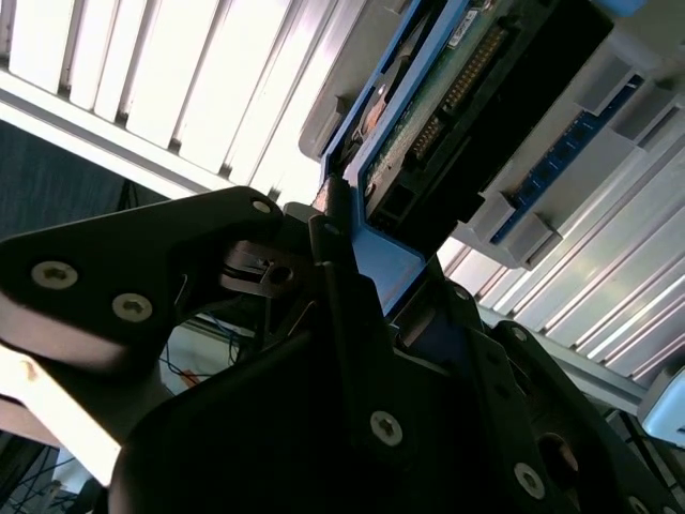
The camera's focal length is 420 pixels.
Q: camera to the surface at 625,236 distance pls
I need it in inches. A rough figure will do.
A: I'd estimate 13 in.
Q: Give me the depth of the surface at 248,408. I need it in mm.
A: I'd say 65 mm.
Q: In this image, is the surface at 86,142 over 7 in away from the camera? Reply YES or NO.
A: YES
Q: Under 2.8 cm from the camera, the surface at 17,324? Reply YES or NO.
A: NO
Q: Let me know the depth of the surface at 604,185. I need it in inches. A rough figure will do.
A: Depth: 12 in.
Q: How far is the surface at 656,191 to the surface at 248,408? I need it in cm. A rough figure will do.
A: Straight line: 37 cm.
